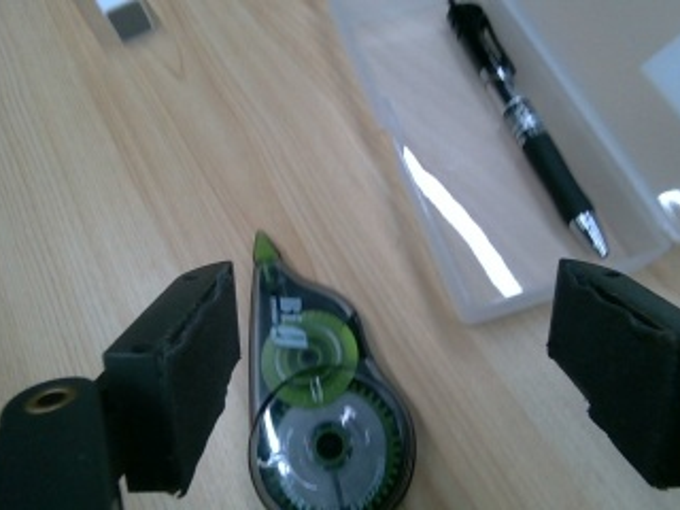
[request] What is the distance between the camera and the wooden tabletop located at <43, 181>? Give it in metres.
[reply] 0.206m
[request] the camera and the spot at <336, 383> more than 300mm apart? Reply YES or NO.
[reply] NO
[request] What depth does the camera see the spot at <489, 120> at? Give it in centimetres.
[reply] 20.0cm
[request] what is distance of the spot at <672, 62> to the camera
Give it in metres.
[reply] 0.205m
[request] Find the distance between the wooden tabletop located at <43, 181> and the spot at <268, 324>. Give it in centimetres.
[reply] 13.2cm
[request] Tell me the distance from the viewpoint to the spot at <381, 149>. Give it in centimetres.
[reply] 19.8cm
